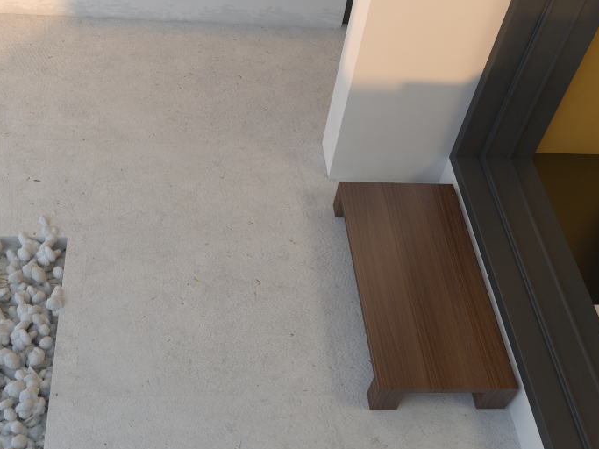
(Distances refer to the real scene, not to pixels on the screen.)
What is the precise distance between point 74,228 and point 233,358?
2.01 feet

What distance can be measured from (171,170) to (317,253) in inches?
20.9

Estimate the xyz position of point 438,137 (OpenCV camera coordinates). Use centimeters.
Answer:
(41, -26, 238)

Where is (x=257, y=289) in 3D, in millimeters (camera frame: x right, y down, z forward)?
(-116, 180, 2116)

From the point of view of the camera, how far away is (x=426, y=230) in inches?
87.5

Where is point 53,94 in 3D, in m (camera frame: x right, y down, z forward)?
(-0.82, -0.43, 2.54)

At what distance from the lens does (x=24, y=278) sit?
2.09 metres

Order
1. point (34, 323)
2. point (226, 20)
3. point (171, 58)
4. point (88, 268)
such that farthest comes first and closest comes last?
point (226, 20)
point (171, 58)
point (88, 268)
point (34, 323)

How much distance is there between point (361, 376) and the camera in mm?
1976

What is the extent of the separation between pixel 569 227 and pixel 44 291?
1.48m

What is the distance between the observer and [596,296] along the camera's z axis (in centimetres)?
210

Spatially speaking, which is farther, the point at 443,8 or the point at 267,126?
the point at 267,126

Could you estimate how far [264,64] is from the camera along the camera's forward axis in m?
2.81

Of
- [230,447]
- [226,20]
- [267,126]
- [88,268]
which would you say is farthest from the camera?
[226,20]

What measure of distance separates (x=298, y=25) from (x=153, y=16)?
549 mm

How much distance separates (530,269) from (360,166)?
0.61 metres

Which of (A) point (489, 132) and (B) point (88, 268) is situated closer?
(B) point (88, 268)

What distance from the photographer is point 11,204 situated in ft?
7.21

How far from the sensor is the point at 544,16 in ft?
6.70

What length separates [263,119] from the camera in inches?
103

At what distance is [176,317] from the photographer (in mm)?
2017

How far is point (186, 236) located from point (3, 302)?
53 cm

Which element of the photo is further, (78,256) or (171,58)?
(171,58)
